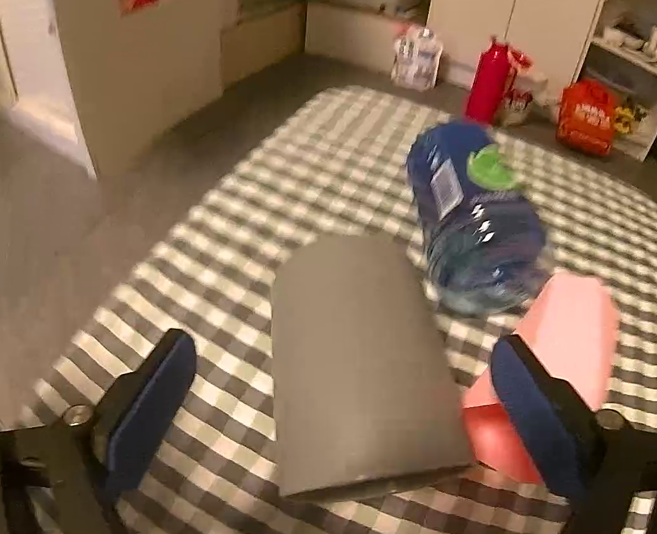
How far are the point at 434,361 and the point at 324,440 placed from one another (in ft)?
0.152

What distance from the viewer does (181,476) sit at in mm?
151

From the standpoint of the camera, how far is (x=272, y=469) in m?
0.158

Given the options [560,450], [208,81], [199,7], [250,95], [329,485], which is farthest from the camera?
[250,95]

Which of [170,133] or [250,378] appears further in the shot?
[170,133]

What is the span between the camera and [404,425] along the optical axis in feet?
0.356

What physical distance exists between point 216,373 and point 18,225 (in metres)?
1.120

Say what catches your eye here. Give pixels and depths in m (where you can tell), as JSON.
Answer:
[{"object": "checked tablecloth", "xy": [281, 192], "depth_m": 0.271}, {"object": "pink cup", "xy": [555, 364]}, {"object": "large blue water bottle", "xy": [473, 211]}, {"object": "grey cup", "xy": [358, 364], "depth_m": 0.123}]

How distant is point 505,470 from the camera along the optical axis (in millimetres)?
156

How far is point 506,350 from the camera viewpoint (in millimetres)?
101

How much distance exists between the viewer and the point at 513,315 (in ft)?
0.714

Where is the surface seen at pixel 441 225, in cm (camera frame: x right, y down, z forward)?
(5.9, -2.1, 19.8)

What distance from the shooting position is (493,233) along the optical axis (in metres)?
0.184

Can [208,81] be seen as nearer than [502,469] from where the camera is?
No

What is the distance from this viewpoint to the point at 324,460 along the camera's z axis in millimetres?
107

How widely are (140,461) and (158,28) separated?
1247mm

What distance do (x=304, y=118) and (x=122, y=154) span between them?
3.269ft

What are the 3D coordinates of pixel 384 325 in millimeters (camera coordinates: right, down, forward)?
(19, 20, 133)
